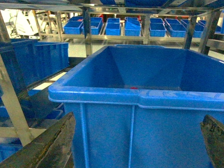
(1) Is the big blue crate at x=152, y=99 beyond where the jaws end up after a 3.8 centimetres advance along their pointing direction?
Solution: yep
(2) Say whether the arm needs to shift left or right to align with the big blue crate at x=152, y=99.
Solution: right
